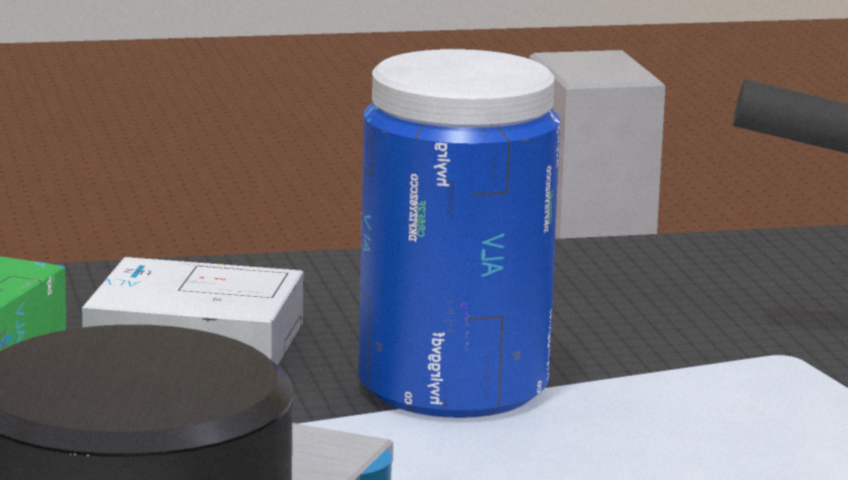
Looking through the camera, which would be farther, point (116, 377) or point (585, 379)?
point (585, 379)

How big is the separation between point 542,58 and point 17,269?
172.3 cm

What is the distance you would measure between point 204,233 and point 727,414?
10.398 feet

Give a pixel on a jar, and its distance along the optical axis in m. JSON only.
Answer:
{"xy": [458, 232], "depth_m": 1.104}

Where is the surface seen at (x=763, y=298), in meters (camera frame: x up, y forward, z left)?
(-0.028, 1.297, -0.165)

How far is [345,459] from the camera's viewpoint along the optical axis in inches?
28.61

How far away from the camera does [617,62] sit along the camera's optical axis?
2.78 meters

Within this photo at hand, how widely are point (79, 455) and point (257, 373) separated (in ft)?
0.20

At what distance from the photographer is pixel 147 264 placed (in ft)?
4.06

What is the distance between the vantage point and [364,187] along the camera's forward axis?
1.13m

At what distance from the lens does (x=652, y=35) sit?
5654 millimetres

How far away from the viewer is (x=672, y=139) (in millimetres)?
4885

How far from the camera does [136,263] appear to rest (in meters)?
1.24

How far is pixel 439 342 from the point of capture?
3.675 ft

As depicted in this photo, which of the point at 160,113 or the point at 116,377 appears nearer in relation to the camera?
the point at 116,377

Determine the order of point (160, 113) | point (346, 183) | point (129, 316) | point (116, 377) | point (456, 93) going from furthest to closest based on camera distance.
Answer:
point (160, 113) > point (346, 183) > point (129, 316) > point (456, 93) > point (116, 377)

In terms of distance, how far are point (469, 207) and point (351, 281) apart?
213 millimetres

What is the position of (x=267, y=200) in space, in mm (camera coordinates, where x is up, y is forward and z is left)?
(66, 4459, 262)
